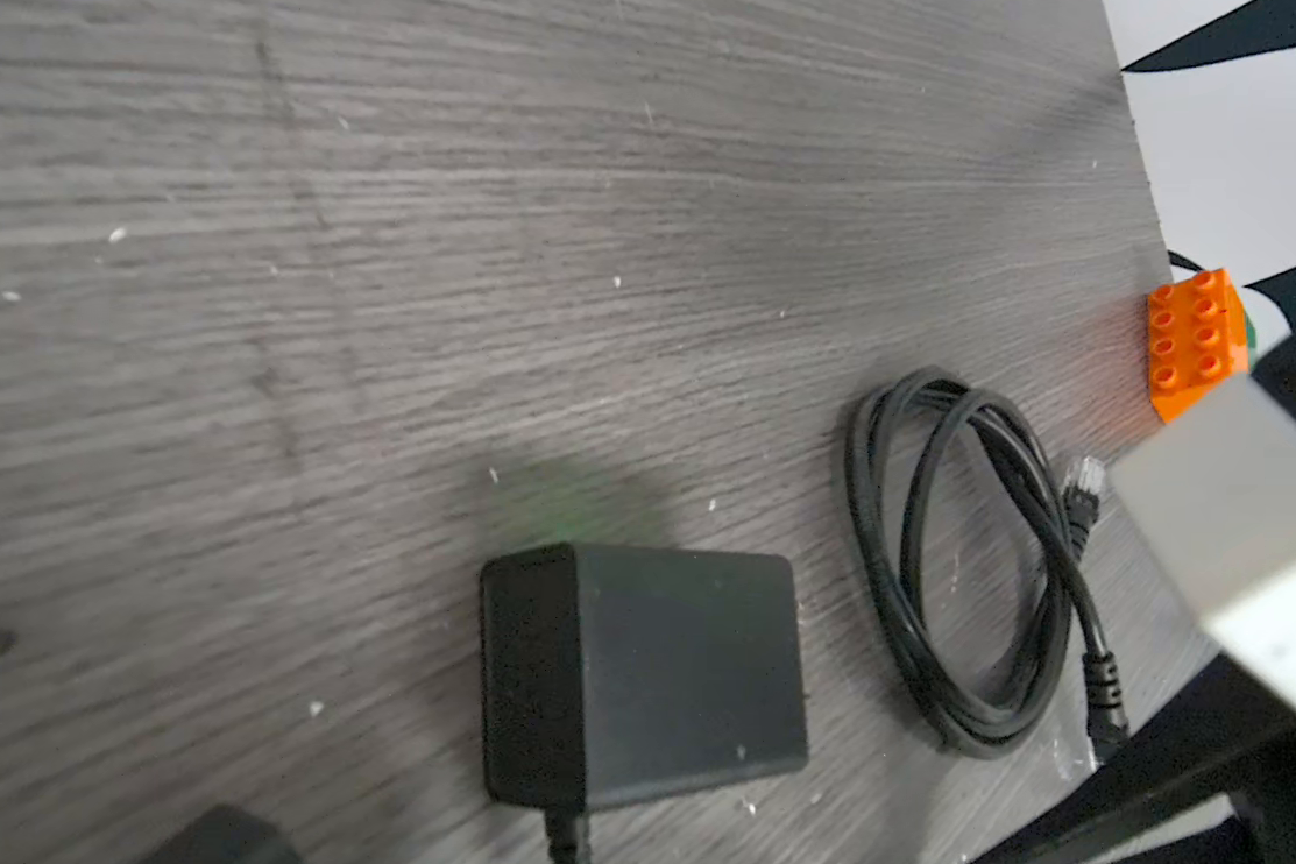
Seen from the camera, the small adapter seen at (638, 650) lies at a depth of 11.0 centimetres.
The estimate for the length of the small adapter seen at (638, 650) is 5.2 centimetres.
